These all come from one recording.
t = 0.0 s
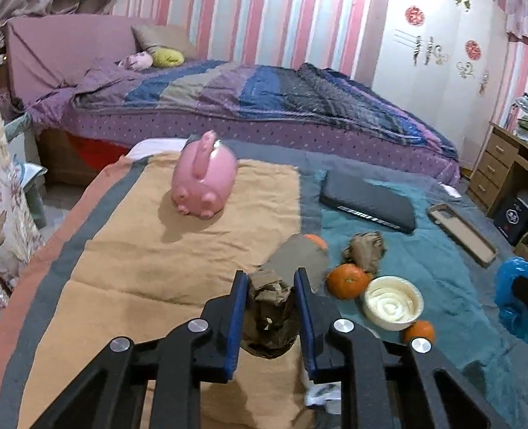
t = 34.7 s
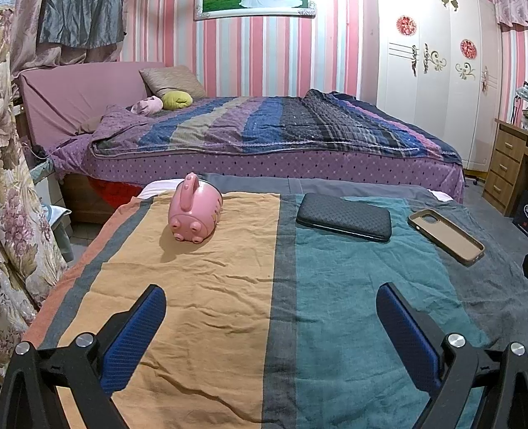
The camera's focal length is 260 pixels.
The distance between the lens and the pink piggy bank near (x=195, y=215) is 340 millimetres.
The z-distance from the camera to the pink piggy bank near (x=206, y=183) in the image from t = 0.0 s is 269 millimetres.
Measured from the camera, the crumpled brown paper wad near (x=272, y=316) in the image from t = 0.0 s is 110 millimetres away.
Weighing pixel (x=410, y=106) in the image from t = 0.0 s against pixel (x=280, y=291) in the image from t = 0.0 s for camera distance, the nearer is pixel (x=280, y=291) in the image from t = 0.0 s.
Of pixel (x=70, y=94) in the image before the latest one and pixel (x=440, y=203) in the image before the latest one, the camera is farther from pixel (x=70, y=94) in the image before the latest one.
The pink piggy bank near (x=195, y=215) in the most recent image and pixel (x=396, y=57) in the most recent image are 2352 millimetres apart.
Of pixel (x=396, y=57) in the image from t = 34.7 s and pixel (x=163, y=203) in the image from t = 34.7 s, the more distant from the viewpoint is pixel (x=396, y=57) in the image from t = 34.7 s.
